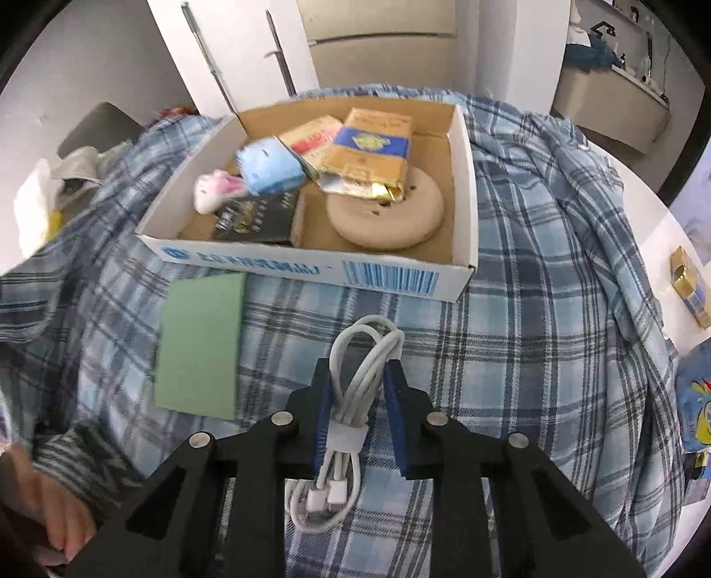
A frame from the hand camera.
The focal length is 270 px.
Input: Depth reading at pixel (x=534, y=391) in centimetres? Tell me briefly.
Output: Estimated at 12.3 cm.
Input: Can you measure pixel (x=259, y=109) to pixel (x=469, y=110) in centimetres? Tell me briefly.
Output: About 22.4 cm.
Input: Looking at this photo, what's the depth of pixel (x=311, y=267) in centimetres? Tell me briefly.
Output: Close to 15.1 cm.
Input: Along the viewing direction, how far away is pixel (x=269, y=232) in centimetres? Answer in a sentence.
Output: I'd estimate 16.8 cm.
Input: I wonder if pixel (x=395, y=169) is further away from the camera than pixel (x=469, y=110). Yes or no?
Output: no
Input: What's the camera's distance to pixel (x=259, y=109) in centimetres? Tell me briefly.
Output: Roughly 23.4 cm.
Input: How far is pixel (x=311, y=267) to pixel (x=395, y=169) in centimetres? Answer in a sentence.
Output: I'd say 8.4 cm.
